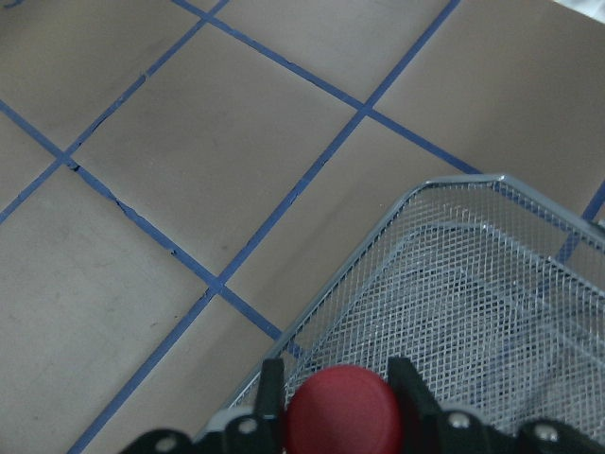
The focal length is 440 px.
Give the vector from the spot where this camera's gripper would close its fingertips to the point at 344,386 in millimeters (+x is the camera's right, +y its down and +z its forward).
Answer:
(2, -5, -14)

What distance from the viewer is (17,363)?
0.410 m

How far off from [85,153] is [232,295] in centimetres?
23.9

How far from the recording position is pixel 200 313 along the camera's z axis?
16.04 inches

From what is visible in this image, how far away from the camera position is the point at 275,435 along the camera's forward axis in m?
0.121

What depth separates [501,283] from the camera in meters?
0.369

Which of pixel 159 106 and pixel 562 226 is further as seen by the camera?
pixel 159 106

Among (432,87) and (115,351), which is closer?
(115,351)

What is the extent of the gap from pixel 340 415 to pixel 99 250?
37.4cm

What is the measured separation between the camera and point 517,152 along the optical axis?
0.430 m

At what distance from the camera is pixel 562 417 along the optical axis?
12.89 inches

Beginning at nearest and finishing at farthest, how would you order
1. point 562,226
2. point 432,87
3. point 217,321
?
1. point 562,226
2. point 217,321
3. point 432,87

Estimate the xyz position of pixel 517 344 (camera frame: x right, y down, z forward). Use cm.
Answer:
(17.0, 9.4, 35.0)

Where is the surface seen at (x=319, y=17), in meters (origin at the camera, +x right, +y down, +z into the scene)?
(0.017, -0.247, 0.518)

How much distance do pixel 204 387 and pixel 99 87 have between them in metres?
0.365

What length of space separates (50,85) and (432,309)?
0.502m

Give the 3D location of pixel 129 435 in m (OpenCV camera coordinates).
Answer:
(-0.150, 0.179, 0.377)

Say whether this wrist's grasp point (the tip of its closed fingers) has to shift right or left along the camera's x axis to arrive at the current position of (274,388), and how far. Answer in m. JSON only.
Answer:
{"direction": "left", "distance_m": 0.021}

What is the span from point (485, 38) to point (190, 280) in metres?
0.406

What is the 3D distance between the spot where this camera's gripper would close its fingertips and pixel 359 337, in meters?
0.217

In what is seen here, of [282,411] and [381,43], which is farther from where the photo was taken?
[381,43]

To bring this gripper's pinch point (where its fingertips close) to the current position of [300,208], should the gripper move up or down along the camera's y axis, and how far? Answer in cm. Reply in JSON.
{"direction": "up", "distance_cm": 7.6}

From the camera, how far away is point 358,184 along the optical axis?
43.6cm

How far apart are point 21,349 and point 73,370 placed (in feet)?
0.196

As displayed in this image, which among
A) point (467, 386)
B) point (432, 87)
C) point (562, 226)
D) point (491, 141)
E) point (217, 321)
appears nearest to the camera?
point (562, 226)

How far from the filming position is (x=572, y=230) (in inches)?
8.36

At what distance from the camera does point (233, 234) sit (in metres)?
0.432
